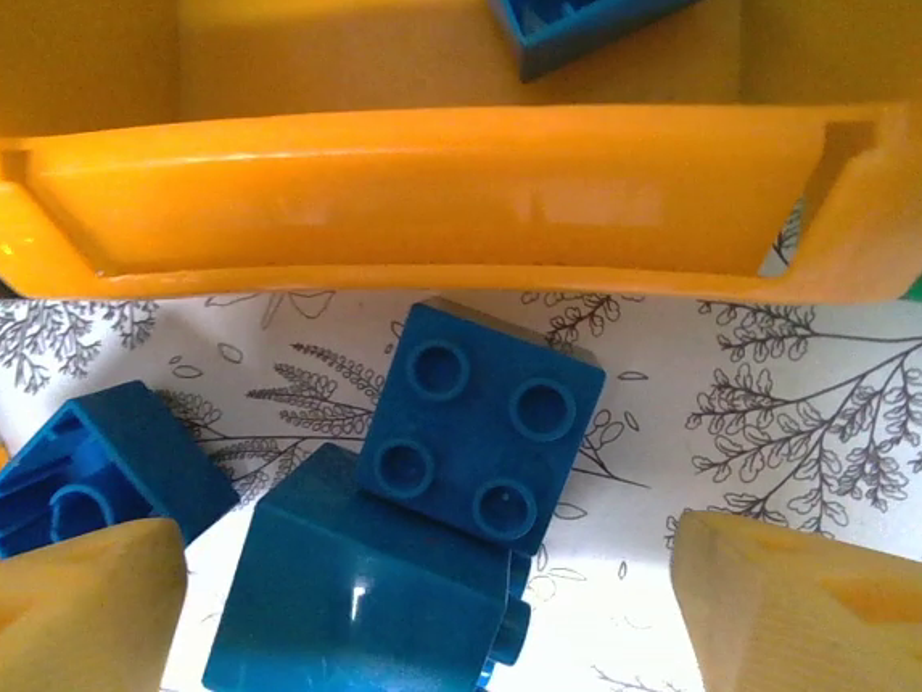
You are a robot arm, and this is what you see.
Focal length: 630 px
farther from the fingertips — the yellow-orange bin near <171, 71> or the blue lego near <483, 414>?
Answer:
the yellow-orange bin
To get to the yellow-orange bin near <171, 71>, must the blue brick near <358, 596> move right or left in the picture?
Answer:
left
To head to the yellow-orange bin near <171, 71>, should the blue brick near <358, 596> move down or up in the image?
Answer:
up
